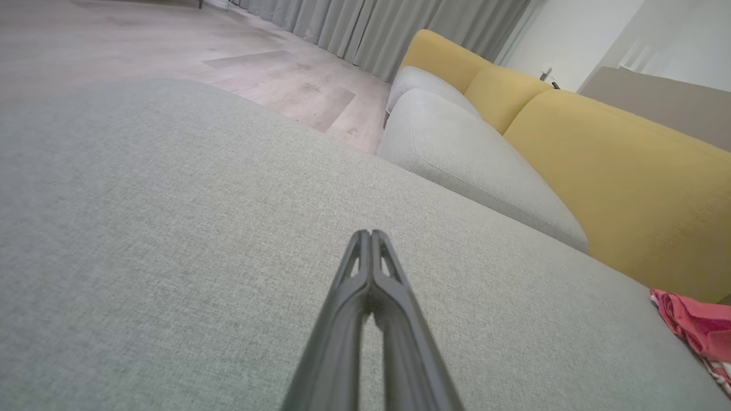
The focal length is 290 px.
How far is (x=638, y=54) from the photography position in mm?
1433

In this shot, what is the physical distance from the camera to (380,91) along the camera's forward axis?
109.89 inches

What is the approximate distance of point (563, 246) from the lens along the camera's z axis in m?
0.471

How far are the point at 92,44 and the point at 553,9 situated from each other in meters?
3.060

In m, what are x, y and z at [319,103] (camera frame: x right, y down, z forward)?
(-0.271, -0.596, 1.716)

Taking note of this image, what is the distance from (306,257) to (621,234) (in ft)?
2.790

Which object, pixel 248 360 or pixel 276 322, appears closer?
pixel 248 360

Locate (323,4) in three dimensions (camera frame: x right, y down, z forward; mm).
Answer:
(-454, -2156, 3141)

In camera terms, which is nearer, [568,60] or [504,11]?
[568,60]

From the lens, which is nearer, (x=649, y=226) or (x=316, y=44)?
(x=649, y=226)

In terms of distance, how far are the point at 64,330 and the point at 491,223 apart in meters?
0.414

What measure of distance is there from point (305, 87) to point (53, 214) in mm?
1877

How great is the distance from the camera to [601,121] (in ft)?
3.168

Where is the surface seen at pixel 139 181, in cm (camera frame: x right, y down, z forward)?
(-16.0, -1.7, 20.3)

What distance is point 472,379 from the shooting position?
18.4 cm

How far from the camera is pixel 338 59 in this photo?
322.2cm

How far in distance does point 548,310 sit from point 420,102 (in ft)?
3.359

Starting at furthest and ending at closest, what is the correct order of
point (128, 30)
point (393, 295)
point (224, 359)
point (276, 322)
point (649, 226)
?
point (128, 30)
point (649, 226)
point (276, 322)
point (224, 359)
point (393, 295)

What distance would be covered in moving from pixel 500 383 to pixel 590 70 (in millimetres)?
2009

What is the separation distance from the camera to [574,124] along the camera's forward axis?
107.5 centimetres

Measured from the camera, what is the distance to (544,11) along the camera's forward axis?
2509 mm

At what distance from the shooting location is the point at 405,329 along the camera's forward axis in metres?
0.065

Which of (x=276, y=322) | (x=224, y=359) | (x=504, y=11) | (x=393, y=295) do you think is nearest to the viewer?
(x=393, y=295)
